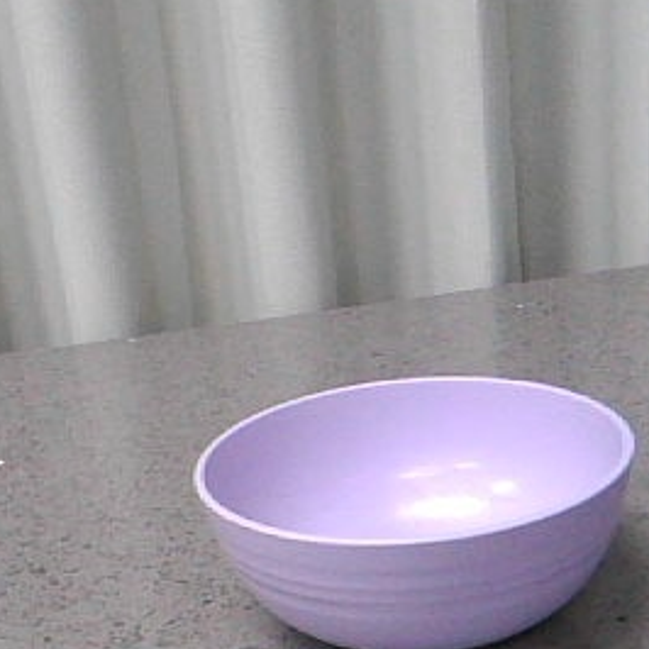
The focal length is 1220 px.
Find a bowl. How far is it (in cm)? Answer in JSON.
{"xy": [406, 516], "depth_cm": 43.7}
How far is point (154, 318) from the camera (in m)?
0.810
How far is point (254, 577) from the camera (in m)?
0.361
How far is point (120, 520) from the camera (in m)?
0.510
